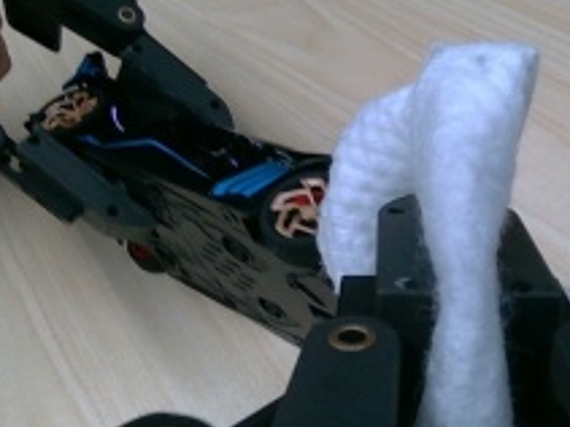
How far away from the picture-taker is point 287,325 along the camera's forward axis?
0.173 metres

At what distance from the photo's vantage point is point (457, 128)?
0.284 ft

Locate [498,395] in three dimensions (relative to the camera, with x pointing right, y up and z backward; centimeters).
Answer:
(2.7, -2.3, -7.2)

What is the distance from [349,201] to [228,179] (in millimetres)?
41

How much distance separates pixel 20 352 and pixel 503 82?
191mm

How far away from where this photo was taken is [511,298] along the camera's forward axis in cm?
7.5

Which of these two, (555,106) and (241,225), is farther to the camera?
(555,106)

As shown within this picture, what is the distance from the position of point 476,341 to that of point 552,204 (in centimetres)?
12.8

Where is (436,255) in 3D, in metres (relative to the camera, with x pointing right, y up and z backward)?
(0.022, -0.006, -0.083)

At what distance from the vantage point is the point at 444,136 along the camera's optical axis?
88mm

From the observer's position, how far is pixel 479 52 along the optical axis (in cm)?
9.3

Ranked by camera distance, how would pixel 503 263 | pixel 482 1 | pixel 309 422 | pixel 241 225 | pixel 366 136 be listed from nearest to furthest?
1. pixel 309 422
2. pixel 503 263
3. pixel 366 136
4. pixel 241 225
5. pixel 482 1

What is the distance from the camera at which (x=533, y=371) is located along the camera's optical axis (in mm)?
75

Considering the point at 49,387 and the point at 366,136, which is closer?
the point at 366,136

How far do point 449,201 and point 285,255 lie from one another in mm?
45

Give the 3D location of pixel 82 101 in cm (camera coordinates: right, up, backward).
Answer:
(-5.7, 3.2, -17.8)

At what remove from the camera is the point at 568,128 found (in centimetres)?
20.2

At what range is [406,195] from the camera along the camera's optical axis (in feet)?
0.342

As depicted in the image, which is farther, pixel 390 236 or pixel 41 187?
pixel 41 187

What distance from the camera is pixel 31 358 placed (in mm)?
214

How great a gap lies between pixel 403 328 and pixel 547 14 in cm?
22.6

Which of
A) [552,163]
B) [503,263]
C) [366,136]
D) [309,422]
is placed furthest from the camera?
[552,163]

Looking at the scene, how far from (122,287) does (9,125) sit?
145 millimetres
